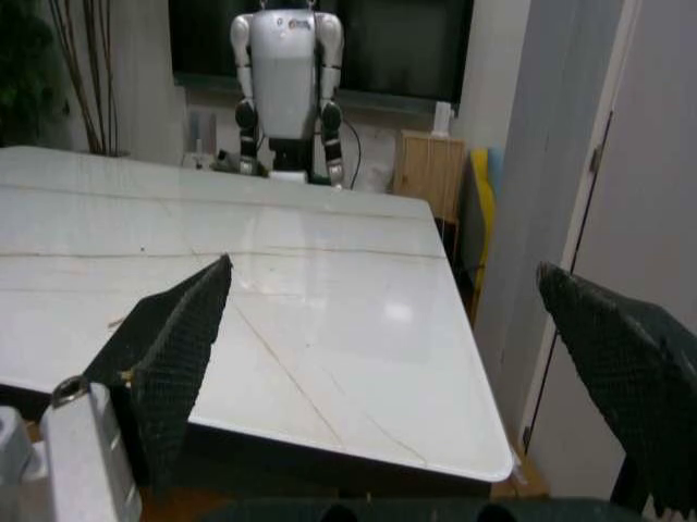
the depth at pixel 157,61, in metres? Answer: About 2.50 m.
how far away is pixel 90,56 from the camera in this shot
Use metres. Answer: About 2.34 m from the camera.
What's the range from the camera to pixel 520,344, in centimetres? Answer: Estimated at 125 cm.
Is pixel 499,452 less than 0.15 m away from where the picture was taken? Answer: no
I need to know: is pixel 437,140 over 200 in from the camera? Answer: no
